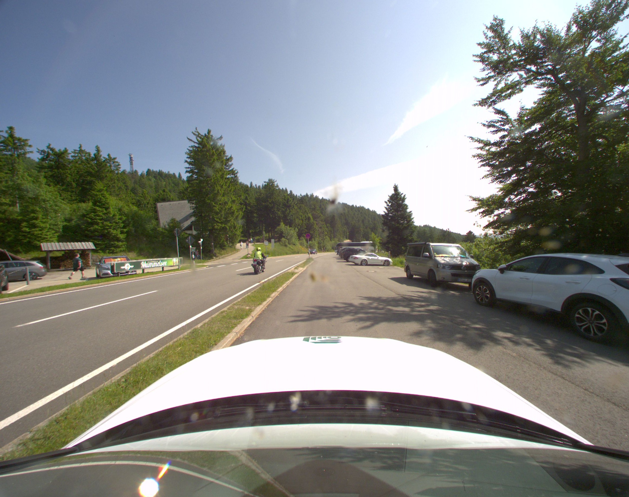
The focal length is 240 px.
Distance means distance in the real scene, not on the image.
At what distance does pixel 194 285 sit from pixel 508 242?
14564 millimetres

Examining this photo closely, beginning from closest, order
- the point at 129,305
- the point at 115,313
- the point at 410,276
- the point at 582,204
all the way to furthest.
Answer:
the point at 115,313
the point at 129,305
the point at 582,204
the point at 410,276

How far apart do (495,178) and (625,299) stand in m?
6.39

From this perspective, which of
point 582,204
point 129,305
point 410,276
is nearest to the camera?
point 129,305

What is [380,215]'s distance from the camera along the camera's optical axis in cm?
3709

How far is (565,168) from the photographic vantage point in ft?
23.0

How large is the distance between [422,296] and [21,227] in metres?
40.7

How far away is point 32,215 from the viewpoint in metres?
25.4

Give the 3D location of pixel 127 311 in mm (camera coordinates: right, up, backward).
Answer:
(-4805, -1589, -5904)

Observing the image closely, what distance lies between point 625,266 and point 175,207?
76.1 m

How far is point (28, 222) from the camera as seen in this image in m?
25.0

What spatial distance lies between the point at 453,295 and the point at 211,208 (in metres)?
34.4

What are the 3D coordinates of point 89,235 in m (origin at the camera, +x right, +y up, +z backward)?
(-27.22, 1.38, -27.92)

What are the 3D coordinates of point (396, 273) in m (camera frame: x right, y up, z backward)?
(5.21, -1.77, -15.83)

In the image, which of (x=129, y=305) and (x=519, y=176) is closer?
(x=129, y=305)

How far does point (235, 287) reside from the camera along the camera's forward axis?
9.31 m

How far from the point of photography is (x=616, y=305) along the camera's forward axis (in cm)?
366

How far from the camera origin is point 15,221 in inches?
1054

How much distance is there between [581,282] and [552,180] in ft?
17.4

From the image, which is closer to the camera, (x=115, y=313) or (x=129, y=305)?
(x=115, y=313)

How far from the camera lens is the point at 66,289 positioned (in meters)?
9.31

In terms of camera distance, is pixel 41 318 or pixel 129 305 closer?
pixel 41 318

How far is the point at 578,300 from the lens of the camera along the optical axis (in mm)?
4518
